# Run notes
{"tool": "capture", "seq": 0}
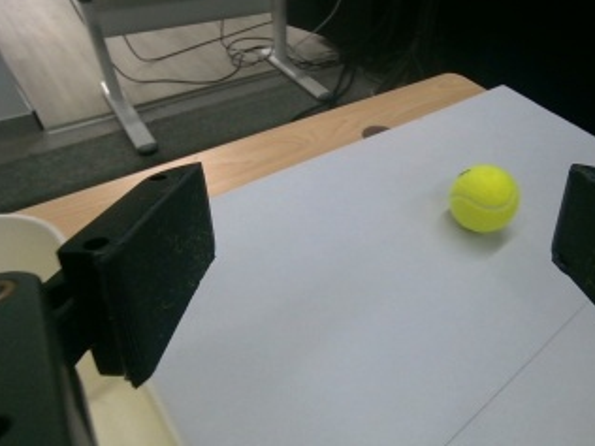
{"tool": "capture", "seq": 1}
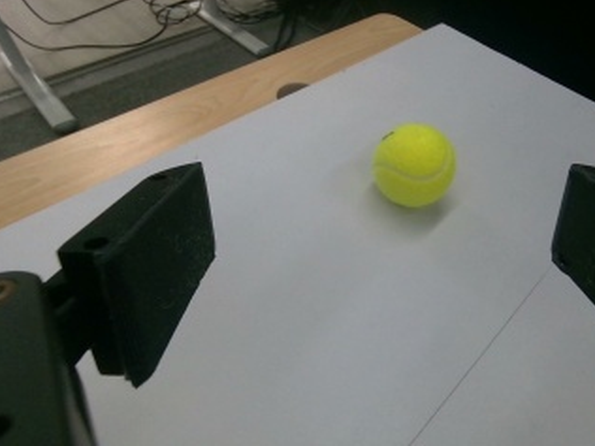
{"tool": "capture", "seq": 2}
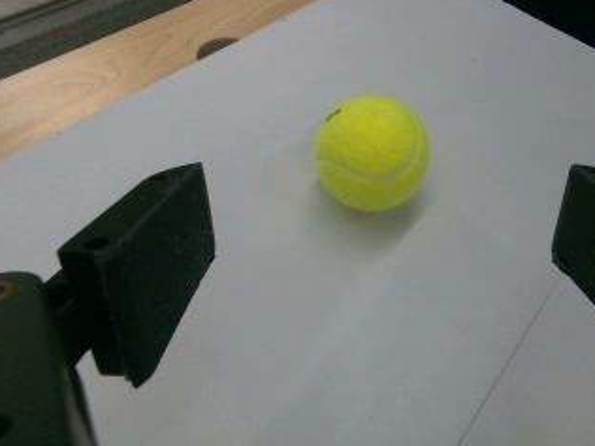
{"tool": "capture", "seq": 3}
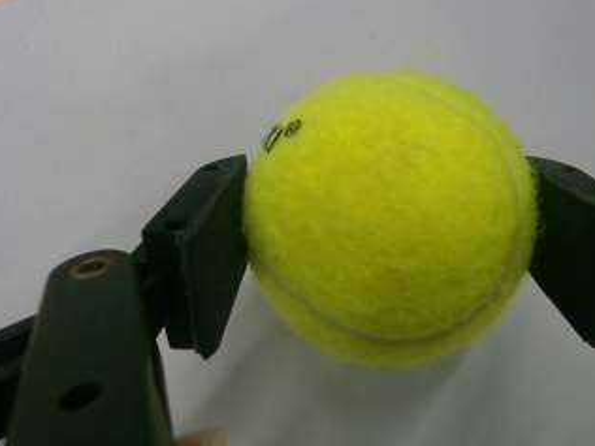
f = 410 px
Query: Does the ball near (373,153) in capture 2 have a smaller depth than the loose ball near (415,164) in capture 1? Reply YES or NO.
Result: YES
